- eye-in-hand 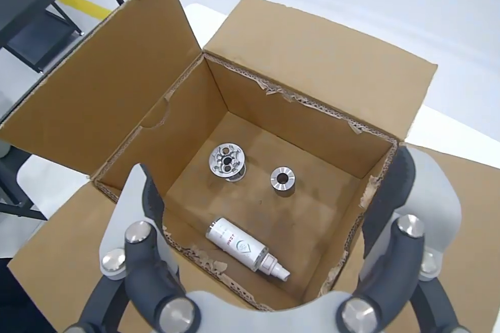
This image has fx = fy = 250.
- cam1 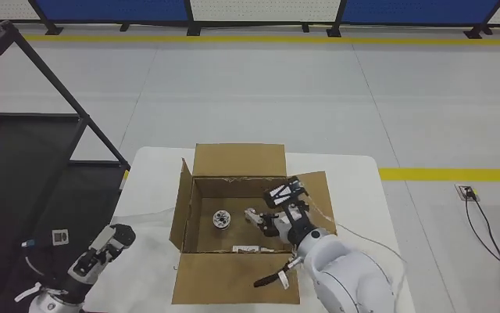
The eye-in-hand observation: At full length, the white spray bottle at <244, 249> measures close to 0.134m.
